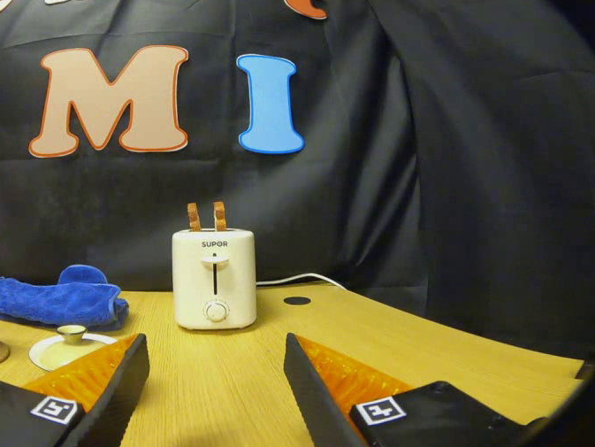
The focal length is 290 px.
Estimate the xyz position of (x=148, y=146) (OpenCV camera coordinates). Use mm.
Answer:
(-324, -198, 548)

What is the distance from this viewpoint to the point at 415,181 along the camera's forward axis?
74.2cm

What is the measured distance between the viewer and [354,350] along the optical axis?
0.331 metres

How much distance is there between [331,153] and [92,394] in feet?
2.319

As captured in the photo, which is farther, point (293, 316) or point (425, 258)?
point (425, 258)

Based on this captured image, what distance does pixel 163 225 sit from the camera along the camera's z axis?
601 millimetres

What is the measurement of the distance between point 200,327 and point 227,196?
363 millimetres

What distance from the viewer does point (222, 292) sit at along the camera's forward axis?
0.384 meters

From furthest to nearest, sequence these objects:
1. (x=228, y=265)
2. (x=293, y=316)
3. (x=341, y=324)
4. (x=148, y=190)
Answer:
1. (x=148, y=190)
2. (x=293, y=316)
3. (x=341, y=324)
4. (x=228, y=265)

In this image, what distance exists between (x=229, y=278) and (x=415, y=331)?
0.964ft

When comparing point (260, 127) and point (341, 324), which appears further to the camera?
point (260, 127)

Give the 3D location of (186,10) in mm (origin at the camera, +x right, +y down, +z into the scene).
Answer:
(-261, -701, 554)

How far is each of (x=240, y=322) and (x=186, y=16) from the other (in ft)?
2.853

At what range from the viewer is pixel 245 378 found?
0.257 metres

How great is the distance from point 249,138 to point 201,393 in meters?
0.595

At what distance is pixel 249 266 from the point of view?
405 millimetres

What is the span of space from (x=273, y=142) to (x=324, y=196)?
190mm

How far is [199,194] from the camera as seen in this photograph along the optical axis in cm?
61.8

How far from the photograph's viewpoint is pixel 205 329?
1.296ft

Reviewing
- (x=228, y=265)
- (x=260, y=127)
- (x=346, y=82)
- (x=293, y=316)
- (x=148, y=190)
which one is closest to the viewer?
(x=228, y=265)

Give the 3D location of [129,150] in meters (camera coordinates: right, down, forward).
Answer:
(-0.366, -0.189, 0.531)

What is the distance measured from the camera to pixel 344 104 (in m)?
0.713

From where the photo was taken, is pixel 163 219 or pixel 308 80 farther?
pixel 308 80
